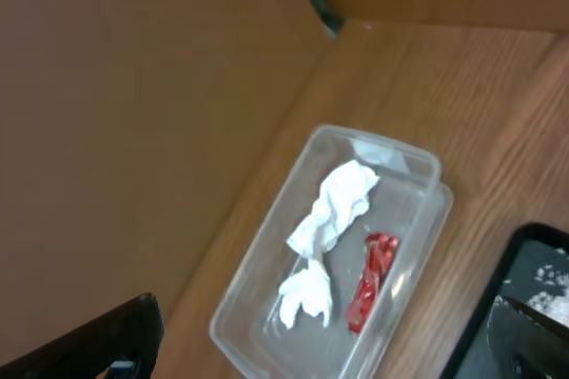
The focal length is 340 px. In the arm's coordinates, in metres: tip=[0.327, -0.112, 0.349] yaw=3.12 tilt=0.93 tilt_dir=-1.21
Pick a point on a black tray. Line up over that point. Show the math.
Black tray: at (538, 241)
Spot straight below the gripper: (463, 331)
Offset right in the image: about 0.095 m
Offset up in the image: about 0.095 m
Image right, in the arm's axes = (cos(yaw), sin(yaw)) = (cos(3.12), sin(3.12)) = (-1.000, 0.022)
Image up, in the arm's axes = (-sin(yaw), cos(yaw)) = (-0.022, -1.000)
Move = offset right * image right + offset up * image up = 0.095 * (-1.000, 0.022) + 0.095 * (-0.022, -1.000) = (-0.097, -0.093) m
Goal = tip + move = (0.327, -0.112) + (-0.097, -0.093) = (0.230, -0.205) m
Distance to move = sqrt((-0.097)^2 + (-0.093)^2) = 0.134 m
Lined up to begin with (within 0.02 m)? 0.134 >= 0.02, so no
